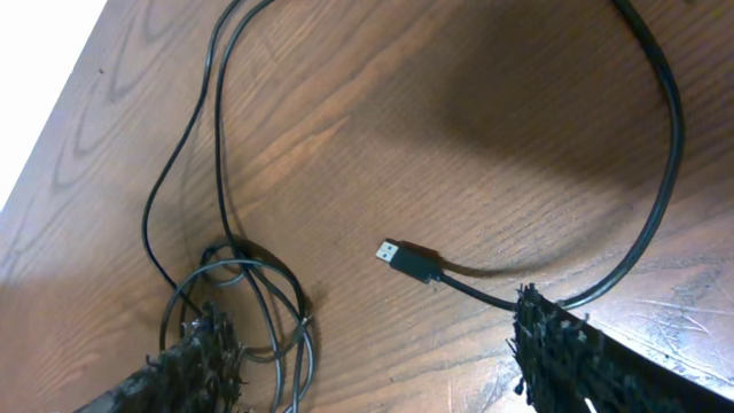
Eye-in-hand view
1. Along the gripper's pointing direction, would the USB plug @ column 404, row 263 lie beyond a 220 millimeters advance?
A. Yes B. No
B.
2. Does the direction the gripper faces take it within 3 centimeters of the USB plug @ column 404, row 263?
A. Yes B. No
B.
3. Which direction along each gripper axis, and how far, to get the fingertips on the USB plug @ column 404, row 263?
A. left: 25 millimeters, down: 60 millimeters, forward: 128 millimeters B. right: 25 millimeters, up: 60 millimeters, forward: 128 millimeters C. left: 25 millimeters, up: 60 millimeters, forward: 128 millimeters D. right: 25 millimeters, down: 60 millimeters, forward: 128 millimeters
D.
